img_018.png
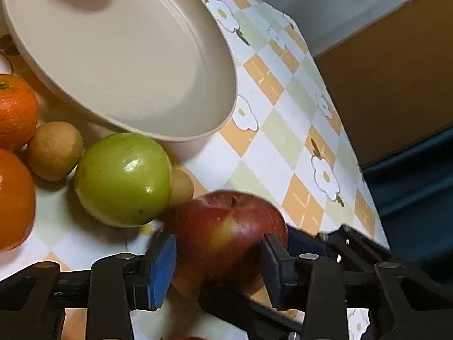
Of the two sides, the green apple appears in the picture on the left.
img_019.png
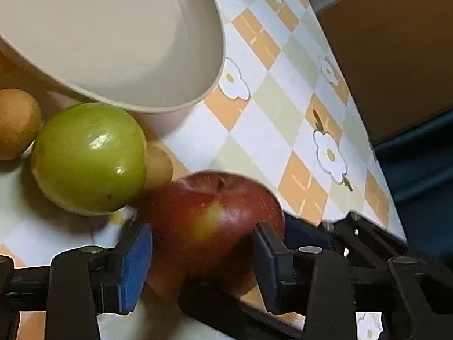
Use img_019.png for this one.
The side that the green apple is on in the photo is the left.
